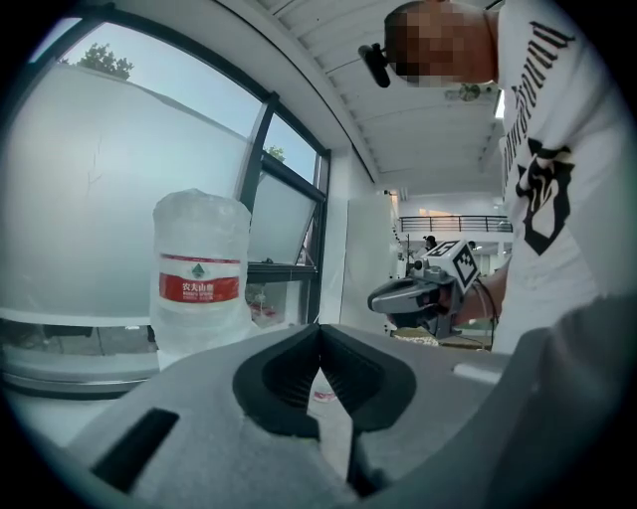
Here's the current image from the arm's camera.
Looking through the camera, the large bottle near (198, 282) is about 0.27 metres away.
Of the spot at (362, 164) and the spot at (301, 119), the more remote from the camera is the spot at (362, 164).
Seen from the camera, the spot at (344, 214) lies at a depth of 1.54 metres.
The vector from the spot at (344, 214) to the large bottle near (198, 282) has a length of 1.45 metres.
The segment joining the spot at (301, 119) and the spot at (309, 254) has a length of 1.47 metres.
